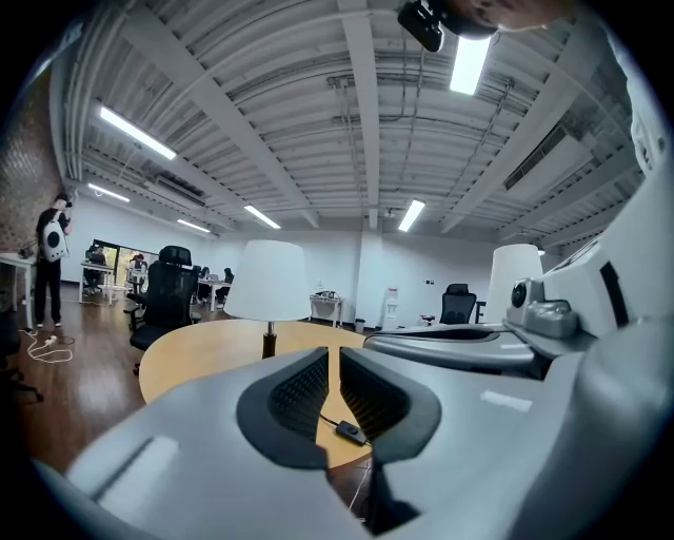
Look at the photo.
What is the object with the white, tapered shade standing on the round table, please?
A table lamp
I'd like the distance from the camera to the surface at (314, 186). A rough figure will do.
3.1 m.
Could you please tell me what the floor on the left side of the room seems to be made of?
Dark brown wood
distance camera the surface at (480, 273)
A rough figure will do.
3.4 m.
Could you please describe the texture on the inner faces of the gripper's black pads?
The inner faces have a grid-like texture of small raised or recessed dots.
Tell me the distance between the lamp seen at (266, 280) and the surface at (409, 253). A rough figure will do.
4.3 m.
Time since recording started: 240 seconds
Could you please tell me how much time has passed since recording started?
240 seconds have passed since recording started.
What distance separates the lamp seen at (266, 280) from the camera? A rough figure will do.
0.3 m.
